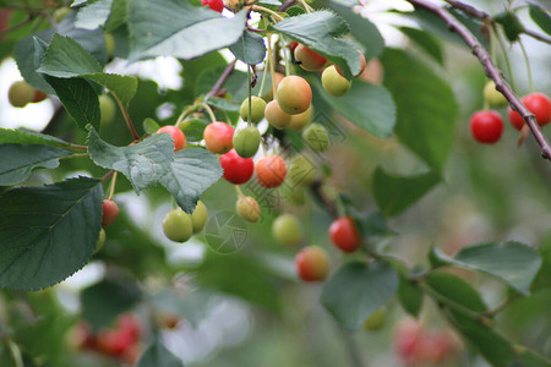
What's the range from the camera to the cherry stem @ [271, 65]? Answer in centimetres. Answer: Close to 33.7 centimetres.
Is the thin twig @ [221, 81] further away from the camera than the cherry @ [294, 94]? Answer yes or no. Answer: Yes
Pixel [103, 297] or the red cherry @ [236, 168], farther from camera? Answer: I'd go with pixel [103, 297].
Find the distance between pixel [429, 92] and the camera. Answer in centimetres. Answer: 49.7 centimetres, roughly.
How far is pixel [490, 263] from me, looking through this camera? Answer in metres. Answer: The camera is 0.424 metres from pixel [490, 263].
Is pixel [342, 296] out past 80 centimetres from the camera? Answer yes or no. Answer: No
